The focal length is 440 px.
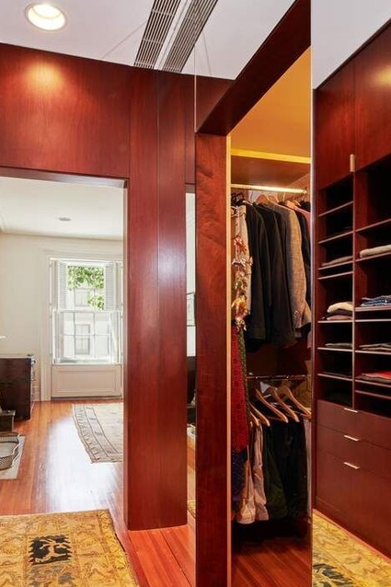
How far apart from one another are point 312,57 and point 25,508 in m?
2.91

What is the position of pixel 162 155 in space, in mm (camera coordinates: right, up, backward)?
(-209, 823, -2730)

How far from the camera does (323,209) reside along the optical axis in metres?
0.77

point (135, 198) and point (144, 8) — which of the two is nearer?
point (144, 8)

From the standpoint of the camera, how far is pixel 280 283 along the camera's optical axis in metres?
1.80

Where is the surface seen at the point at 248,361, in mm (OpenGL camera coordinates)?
(270, -354, -2260)

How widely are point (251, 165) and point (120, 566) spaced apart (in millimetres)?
1984

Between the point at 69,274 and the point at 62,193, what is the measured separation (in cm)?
248

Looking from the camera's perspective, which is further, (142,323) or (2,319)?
(2,319)

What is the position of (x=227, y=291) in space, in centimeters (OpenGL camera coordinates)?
(13, 0, -192)

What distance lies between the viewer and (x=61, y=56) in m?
2.57

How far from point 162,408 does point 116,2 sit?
212 centimetres

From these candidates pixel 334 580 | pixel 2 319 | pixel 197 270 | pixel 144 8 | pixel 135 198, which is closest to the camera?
pixel 334 580

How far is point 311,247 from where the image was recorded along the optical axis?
0.77 metres

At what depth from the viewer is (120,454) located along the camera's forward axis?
4051mm

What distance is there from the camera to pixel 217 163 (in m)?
1.97

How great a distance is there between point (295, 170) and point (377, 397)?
0.78 m

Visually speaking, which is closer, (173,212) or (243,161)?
(243,161)

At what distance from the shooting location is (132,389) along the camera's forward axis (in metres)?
2.53

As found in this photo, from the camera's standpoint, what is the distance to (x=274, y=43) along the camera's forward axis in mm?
1448

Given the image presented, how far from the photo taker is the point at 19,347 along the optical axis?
6.96 m

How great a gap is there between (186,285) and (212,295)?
0.79 meters

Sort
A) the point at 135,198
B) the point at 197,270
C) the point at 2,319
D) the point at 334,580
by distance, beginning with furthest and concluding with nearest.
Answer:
1. the point at 2,319
2. the point at 135,198
3. the point at 197,270
4. the point at 334,580
